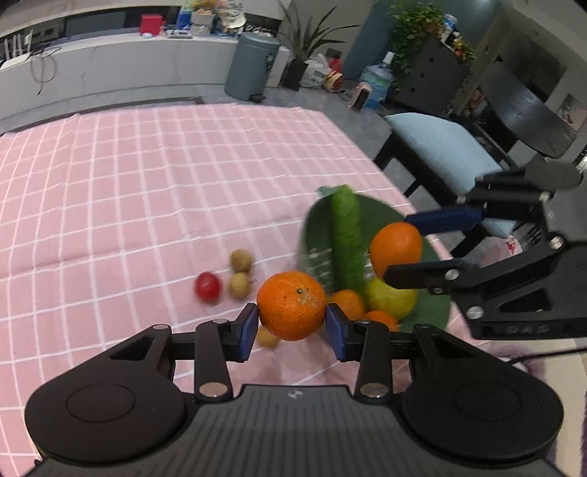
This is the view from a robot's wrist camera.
Q: Tell me how far it is between the spot at (x=420, y=106) and the table at (x=147, y=184). Report lengths in cm. Roughly is fine.
A: 310 cm.
Q: is the green plate at (x=433, y=305) closer than 10 cm to the camera
Answer yes or no.
A: No.
Q: Say how much deeper the spot at (x=368, y=101) sits than the spot at (x=81, y=152). Report lengths in cm. Roughly is fine.
A: 176 cm.
Q: If I'm looking through this camera, how far away is the table at (x=147, y=184) in cm? Roughly is fine.
A: 32 cm.
Q: Based on this photo, what's the distance between the green plate at (x=433, y=305) and the spot at (x=279, y=433) in cm? Roughly is fine.
A: 30 cm.
